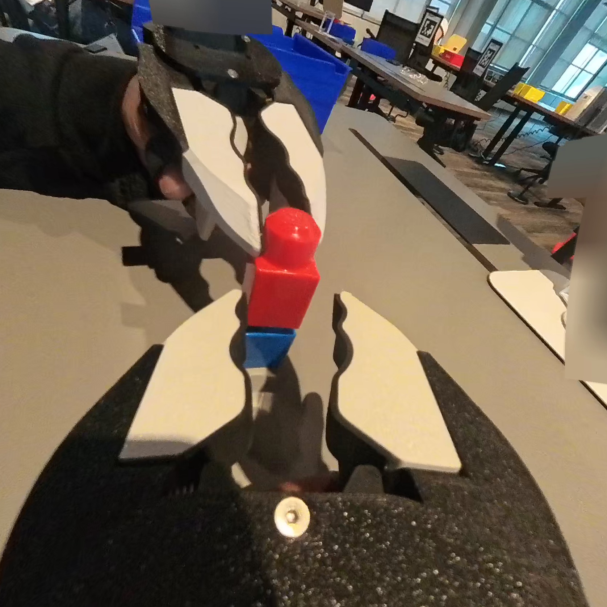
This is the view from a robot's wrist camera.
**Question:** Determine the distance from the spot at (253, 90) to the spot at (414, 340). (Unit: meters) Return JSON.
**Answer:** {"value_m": 0.215}

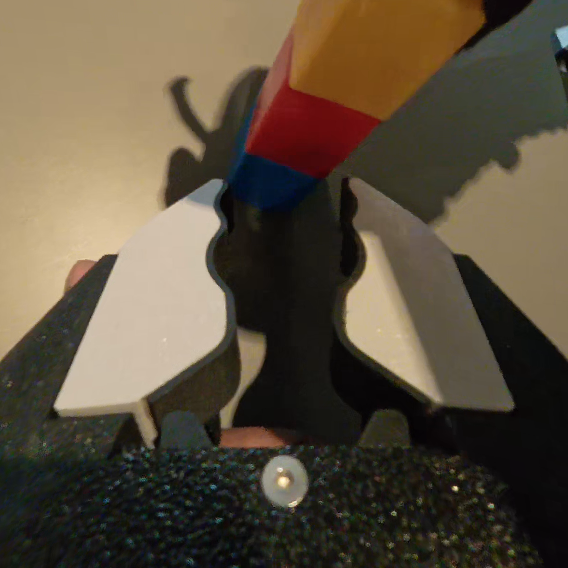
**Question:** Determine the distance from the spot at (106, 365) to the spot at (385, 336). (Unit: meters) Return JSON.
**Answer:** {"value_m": 0.051}

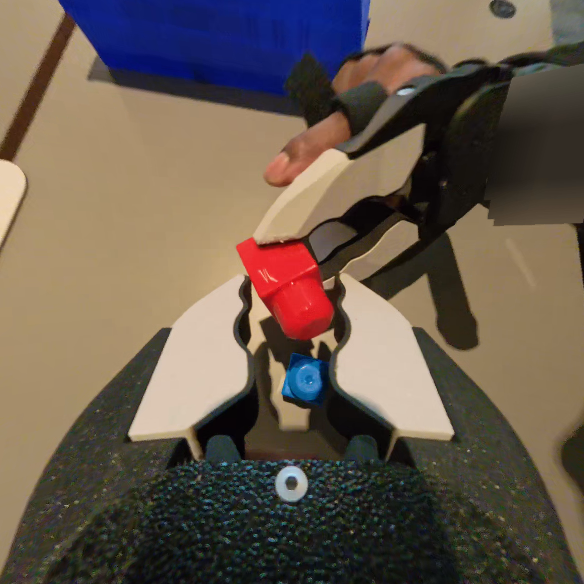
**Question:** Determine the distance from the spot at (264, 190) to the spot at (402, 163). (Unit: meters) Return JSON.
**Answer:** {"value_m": 0.176}

